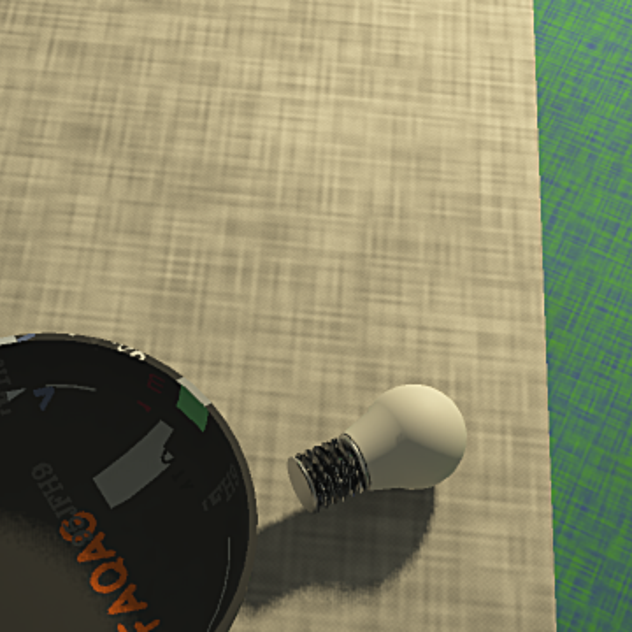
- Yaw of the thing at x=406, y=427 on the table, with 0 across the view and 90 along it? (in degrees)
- 28 deg
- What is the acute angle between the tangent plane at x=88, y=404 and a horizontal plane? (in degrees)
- 45 deg
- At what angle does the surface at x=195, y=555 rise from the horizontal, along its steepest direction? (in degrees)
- 35 deg
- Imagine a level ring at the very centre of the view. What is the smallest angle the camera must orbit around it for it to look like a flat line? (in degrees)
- 57 deg
